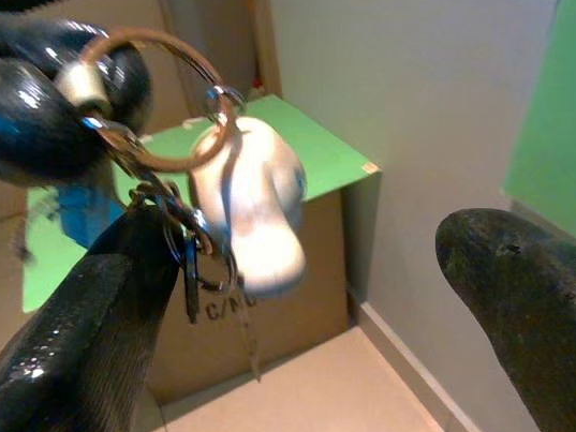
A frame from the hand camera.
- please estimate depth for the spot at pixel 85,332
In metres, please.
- 0.059 metres
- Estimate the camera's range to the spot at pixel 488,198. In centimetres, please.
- 57.1 centimetres
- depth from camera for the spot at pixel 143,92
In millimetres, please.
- 78 millimetres
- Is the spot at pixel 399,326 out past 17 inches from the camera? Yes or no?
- yes
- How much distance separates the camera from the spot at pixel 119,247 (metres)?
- 0.074 metres
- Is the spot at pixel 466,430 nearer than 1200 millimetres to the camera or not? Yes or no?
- yes
